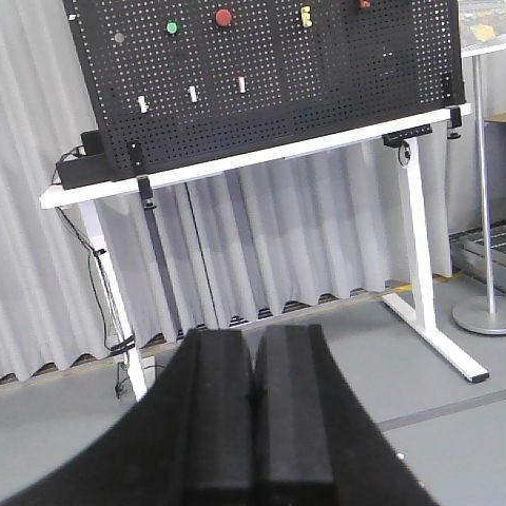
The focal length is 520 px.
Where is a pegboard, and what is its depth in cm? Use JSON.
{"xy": [381, 62], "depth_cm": 138.5}
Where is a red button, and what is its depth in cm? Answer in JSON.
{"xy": [220, 18], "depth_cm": 125.6}
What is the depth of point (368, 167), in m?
2.156
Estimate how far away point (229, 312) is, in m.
2.225
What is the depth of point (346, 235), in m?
2.259
